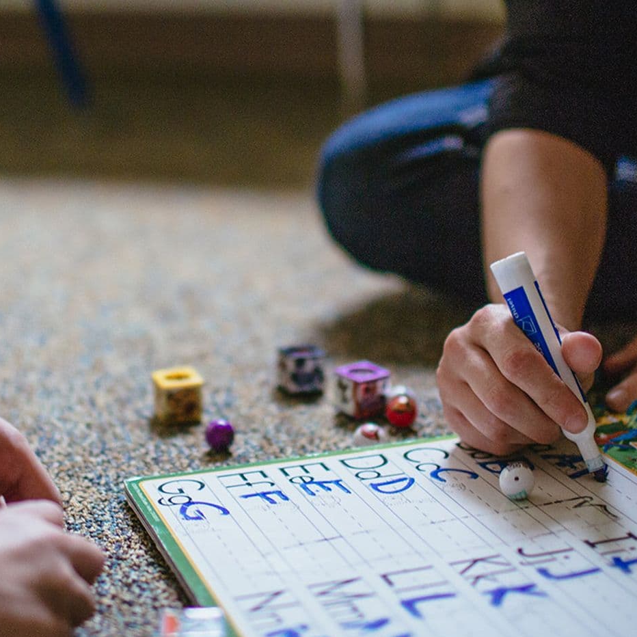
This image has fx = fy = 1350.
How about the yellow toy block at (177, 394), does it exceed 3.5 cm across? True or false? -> false
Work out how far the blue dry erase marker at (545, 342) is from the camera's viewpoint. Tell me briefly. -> The blue dry erase marker at (545, 342) appears at a camera distance of 59.3 cm.
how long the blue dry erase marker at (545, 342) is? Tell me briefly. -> The maximum extent of the blue dry erase marker at (545, 342) is roughly 10.5 cm.
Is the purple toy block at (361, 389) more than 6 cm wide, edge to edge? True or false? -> false
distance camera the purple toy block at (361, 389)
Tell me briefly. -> The distance from the camera to the purple toy block at (361, 389) is 72.3 cm.
